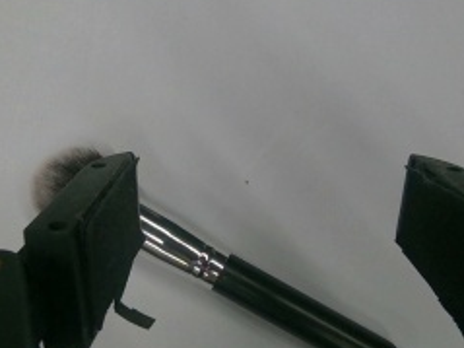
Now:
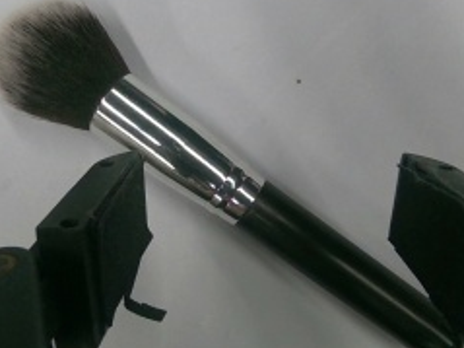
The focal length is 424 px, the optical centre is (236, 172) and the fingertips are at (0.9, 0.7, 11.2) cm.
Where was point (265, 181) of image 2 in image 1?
[230, 254]
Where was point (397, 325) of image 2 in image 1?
out of view
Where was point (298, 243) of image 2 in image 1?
[259, 295]
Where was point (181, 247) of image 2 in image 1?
[173, 316]
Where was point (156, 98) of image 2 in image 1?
[148, 205]
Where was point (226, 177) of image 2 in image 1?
[201, 253]
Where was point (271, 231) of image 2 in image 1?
[237, 289]
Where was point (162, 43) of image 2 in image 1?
[148, 168]
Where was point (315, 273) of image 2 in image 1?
[276, 317]
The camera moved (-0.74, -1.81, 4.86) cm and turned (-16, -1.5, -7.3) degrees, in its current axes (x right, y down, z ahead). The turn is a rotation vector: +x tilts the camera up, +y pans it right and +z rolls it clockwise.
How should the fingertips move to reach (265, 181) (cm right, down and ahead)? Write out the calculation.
In image 1: (230, 254)
Lens distortion: small
With the camera's turn undone = (230, 254) rotated by (16, 1.5, 7.3) degrees = (238, 134)
Parallax in y = 134 - 181 = -47 px
Pixels from centre = 134 - 172 = -38 px
Depth = (focal length * move down - pixels from centre * move ahead) / parallax = (424 * (-1.81) - (-38) * 4.86) / (-47) = (-767.44 - (-184.68)) / (-47) = -582.76 / (-47) = 12.4 cm
Right of the camera = (x - centre x) * depth / focal length = (265 - 236) * 12.4 / 424 = 0.8 cm
Down from the camera = (y - centre y) * depth / focal length = (181 - 172) * 12.4 / 424 = 0.3 cm
Offset = (right, down, depth) - fingertips = (0.8, 0.3, 12.4) - (0.9, 0.7, 11.2) = (-0.1, -0.4, 1.2) cm
Would the fingertips close on that exact spot? maybe
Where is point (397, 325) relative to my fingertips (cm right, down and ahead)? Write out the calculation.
In image 1: out of view, so can't triangulate
Estimated depth: about 12.1 cm
Right of the camera = (x - centre x) * depth / focal length = (397 - 236) * 12.1 / 424 = 4.6 cm
Down from the camera = (y - centre y) * depth / focal length = (325 - 172) * 12.1 / 424 = 4.4 cm
Offset = (right, down, depth) - fingertips = (4.6, 4.4, 12.1) - (0.9, 0.7, 11.2) = (3.7, 3.7, 0.9) cm
Would the fingertips close on that exact spot? no
